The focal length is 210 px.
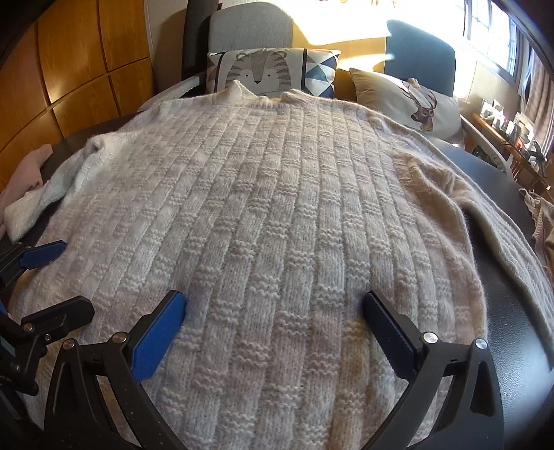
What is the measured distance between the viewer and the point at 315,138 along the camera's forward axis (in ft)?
0.715

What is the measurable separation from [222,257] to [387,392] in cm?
12.3

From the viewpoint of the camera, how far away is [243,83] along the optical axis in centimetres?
64.0

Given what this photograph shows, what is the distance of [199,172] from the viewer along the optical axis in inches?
7.03

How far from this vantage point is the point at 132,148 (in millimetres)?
218

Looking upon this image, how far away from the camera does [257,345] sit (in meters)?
0.093

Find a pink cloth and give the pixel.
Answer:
[24, 173]

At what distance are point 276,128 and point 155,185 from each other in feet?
0.499

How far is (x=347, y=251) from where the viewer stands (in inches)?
5.05

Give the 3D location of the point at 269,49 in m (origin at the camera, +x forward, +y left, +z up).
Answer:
(0.587, 0.017, 0.689)

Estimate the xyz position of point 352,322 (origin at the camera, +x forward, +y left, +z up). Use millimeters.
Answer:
(100, -42, -48)

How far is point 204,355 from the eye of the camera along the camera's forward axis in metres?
0.089

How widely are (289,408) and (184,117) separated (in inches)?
13.69

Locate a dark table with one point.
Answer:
[512, 312]

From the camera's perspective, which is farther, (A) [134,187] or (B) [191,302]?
(A) [134,187]

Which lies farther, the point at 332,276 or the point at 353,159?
the point at 353,159

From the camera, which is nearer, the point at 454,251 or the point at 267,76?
the point at 454,251

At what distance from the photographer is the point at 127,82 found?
29.82 inches

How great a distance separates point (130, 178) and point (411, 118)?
0.822m

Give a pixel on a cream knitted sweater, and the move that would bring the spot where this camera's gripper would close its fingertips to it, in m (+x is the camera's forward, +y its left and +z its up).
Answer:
(277, 208), offset (0.022, -0.002, 0.053)
